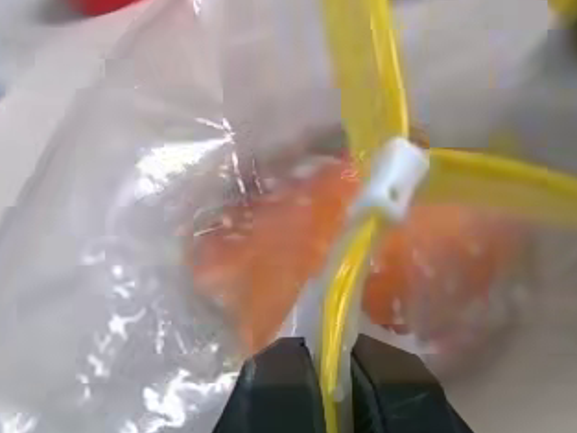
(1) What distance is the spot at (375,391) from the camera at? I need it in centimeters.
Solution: 7.5 cm
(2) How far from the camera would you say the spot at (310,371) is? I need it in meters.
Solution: 0.079 m
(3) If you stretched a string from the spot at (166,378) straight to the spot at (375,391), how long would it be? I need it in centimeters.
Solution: 12.8 cm
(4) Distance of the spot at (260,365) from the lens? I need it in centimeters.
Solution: 7.9 cm
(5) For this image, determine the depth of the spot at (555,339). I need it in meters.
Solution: 0.163 m
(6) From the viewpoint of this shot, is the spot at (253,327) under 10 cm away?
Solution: no
